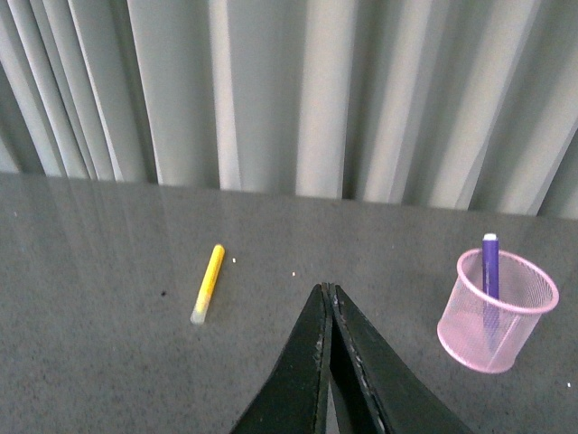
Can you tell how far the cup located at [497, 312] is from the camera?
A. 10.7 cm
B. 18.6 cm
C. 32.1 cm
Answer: C
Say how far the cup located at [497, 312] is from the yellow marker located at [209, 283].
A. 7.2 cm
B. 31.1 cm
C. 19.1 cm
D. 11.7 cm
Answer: B
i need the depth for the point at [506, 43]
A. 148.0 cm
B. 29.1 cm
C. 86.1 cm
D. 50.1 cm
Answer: D
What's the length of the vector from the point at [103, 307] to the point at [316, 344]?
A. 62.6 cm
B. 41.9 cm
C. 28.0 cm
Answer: B
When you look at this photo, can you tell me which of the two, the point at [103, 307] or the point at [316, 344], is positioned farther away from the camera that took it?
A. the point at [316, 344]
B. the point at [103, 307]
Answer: B
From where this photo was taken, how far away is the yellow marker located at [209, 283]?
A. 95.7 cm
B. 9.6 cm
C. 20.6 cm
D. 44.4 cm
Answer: D
